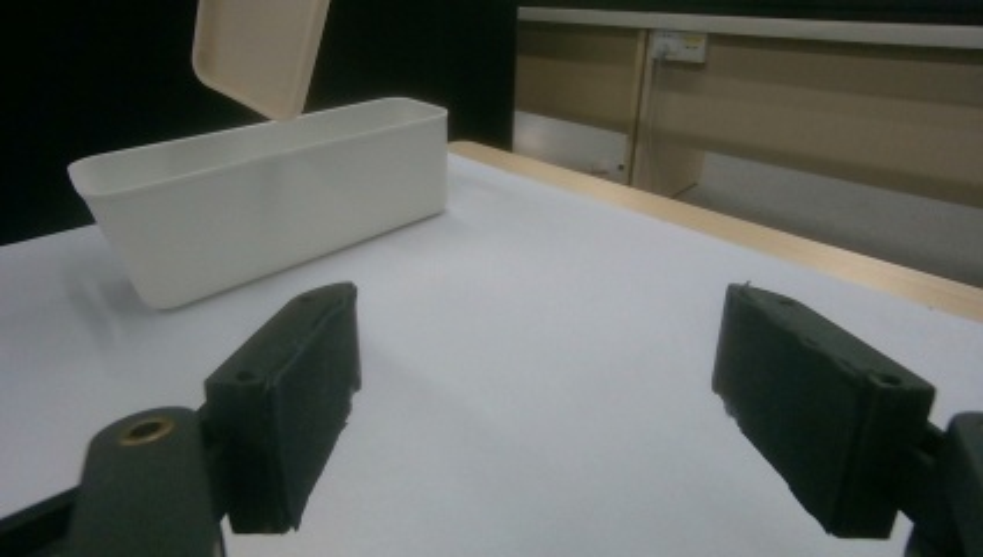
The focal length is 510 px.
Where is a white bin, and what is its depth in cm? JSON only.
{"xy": [219, 205], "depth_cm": 34.4}
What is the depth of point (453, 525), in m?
0.216
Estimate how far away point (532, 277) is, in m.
0.383
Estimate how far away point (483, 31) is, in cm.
121.0
